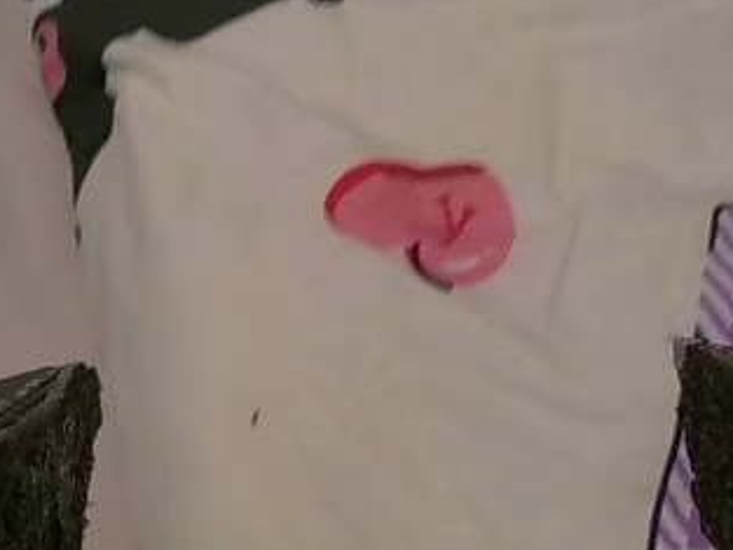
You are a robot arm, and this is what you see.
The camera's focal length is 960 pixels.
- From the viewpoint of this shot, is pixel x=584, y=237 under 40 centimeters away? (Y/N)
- Y.
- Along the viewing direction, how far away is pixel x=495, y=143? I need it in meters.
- Close to 0.372 meters.
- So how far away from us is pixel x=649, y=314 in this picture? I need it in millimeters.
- I'd say 329 millimeters.
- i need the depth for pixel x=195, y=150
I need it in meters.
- Maybe 0.373 meters.
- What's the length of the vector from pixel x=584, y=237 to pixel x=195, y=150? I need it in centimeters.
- Approximately 15.0 centimeters.
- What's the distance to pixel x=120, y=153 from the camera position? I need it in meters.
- Its depth is about 0.384 meters.
